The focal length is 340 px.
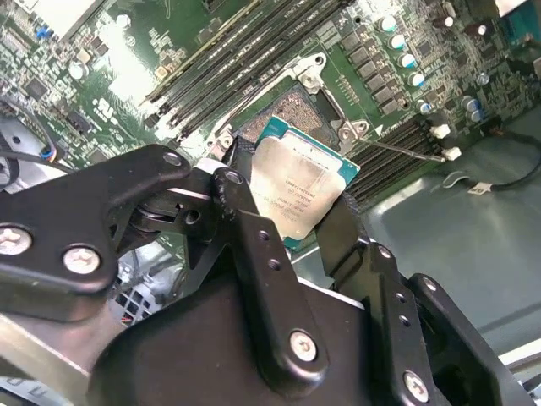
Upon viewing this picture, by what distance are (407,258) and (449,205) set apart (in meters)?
0.050

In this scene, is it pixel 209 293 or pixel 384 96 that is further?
pixel 384 96

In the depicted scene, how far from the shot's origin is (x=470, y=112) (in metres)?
0.234

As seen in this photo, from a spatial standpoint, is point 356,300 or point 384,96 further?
point 384,96

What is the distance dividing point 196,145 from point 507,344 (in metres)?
0.214

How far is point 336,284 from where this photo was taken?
0.128 metres

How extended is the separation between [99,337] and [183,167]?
0.191 ft

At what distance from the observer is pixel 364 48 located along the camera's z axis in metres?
0.216

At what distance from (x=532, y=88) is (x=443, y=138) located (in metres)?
0.071

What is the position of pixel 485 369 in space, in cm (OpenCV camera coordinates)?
(5.7, 4.5, 8.8)

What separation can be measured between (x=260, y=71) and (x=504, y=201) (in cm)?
17.3

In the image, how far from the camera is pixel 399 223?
0.249 metres

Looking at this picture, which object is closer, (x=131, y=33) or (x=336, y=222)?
(x=336, y=222)

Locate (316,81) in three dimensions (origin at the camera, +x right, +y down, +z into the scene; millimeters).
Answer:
(31, -78, 220)

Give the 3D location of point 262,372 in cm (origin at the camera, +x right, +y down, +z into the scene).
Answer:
(-0.1, 3.2, 6.2)

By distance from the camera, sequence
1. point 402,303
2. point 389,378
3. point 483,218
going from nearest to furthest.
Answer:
1. point 389,378
2. point 402,303
3. point 483,218

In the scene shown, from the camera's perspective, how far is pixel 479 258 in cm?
18.6

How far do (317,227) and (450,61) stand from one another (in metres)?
0.156

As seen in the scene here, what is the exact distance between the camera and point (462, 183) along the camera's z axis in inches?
9.29

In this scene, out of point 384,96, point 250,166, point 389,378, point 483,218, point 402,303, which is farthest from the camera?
point 384,96

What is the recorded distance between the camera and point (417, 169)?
259 millimetres

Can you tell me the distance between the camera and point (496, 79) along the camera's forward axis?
0.747 feet

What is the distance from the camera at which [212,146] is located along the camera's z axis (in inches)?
9.75
